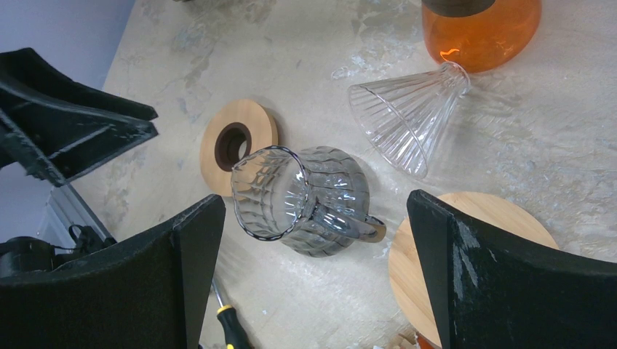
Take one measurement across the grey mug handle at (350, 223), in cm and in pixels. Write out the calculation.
True span ≈ 6.1 cm
Opposite edges: (312, 212), (385, 234)
Span in pixels = sqrt((385 - 312)^2 + (234 - 212)^2) = 76 px
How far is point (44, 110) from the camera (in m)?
0.24
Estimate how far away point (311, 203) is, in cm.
23.8
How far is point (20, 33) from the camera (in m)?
0.54
